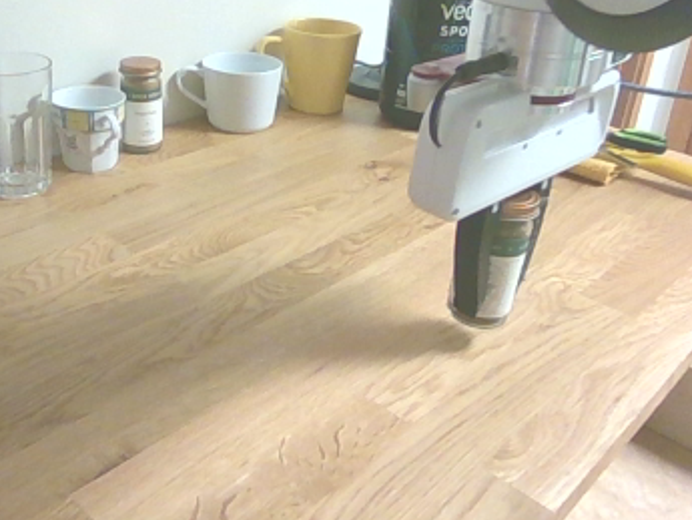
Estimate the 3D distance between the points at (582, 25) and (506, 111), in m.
0.113
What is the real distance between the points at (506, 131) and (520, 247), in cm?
12.6
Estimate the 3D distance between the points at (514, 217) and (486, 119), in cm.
14.0
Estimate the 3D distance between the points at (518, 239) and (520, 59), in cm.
16.2
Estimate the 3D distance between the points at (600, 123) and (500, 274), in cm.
13.5
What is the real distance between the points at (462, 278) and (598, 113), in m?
0.156
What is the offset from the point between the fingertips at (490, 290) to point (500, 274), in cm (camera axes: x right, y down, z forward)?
1.2, -1.1, 1.4
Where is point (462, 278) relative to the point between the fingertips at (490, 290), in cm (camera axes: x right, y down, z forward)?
-2.7, -1.2, -2.1
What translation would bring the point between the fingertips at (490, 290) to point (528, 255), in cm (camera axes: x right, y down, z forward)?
2.8, -2.6, -0.2
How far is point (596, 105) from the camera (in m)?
0.565
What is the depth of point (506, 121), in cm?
49.3
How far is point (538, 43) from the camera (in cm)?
47.2
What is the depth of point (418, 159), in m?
0.486
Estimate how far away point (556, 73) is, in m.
0.478
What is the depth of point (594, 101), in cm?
56.5
